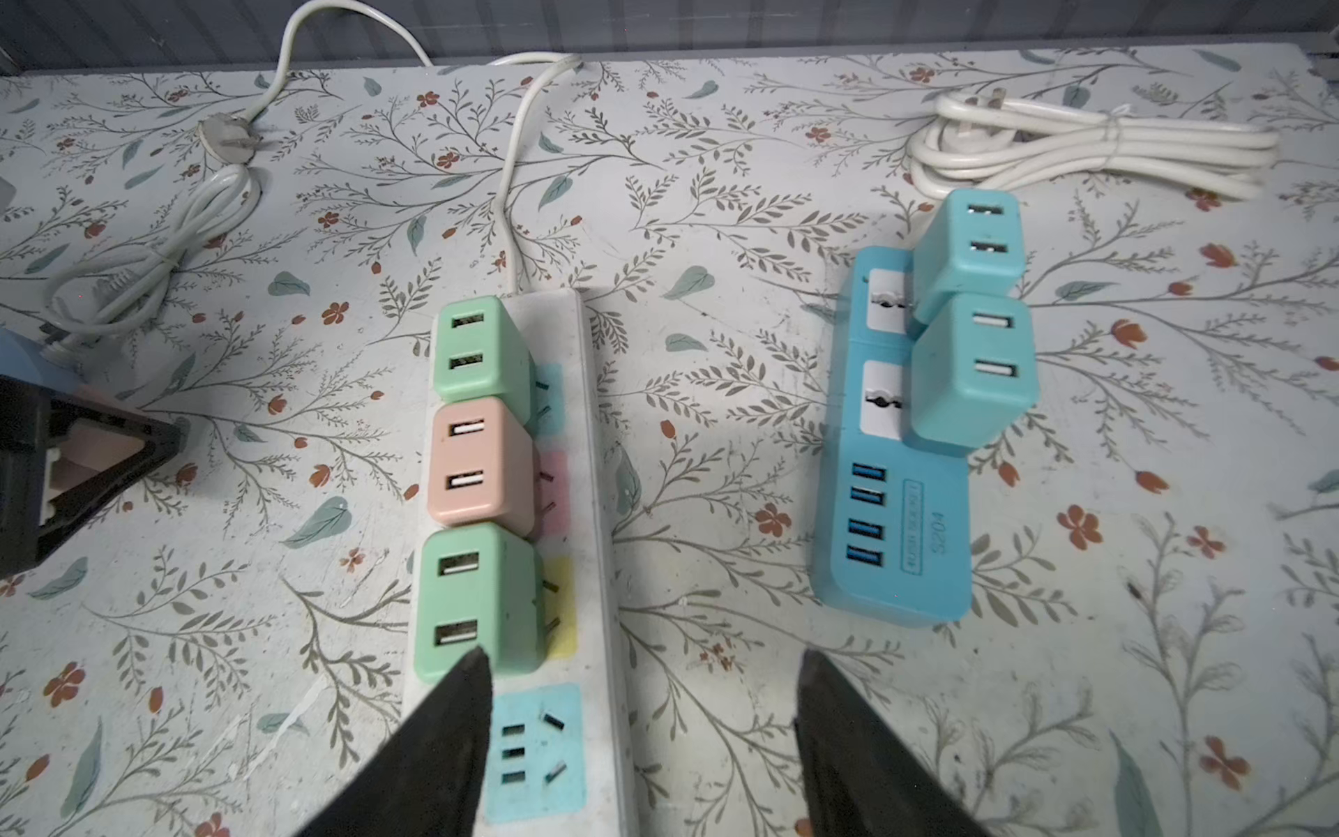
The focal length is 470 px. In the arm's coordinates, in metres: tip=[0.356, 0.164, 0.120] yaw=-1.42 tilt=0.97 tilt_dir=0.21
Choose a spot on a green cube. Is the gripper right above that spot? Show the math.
Green cube: at (481, 577)
Spot straight below the gripper: (665, 680)
Error right in the image ≈ -0.050 m
Error up in the image ≈ 0.025 m
Image right, in the arm's axes = (cos(yaw), sin(yaw)) = (cos(-1.42), sin(-1.42)) = (0.150, -0.989)
Image up, in the arm's axes = (-sin(yaw), cos(yaw)) = (0.989, 0.150)
Move = error right × image right + error up × image up = -0.050 × (0.150, -0.989) + 0.025 × (0.989, 0.150) = (0.017, 0.053) m
Goal = tip + move = (0.356, 0.164) + (0.017, 0.053) = (0.373, 0.217) m
Distance to move = √(0.017² + 0.053²) = 0.056 m
Lined up (within 0.02 m)? 0.056 ≥ 0.02, so no
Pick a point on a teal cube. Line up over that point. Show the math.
Teal cube: at (973, 356)
Spot straight below the gripper: (665, 680)
Error right in the image ≈ 0.108 m
Error up in the image ≈ 0.086 m
Image right, in the arm's axes = (cos(yaw), sin(yaw)) = (cos(-1.42), sin(-1.42)) = (0.150, -0.989)
Image up, in the arm's axes = (-sin(yaw), cos(yaw)) = (0.989, 0.150)
Move = error right × image right + error up × image up = 0.108 × (0.150, -0.989) + 0.086 × (0.989, 0.150) = (0.101, -0.094) m
Goal = tip + move = (0.356, 0.164) + (0.101, -0.094) = (0.457, 0.070) m
Distance to move = √(0.101² + (-0.094)²) = 0.138 m
Lined up before the move (within 0.02 m)? 0.138 ≥ 0.02, so no
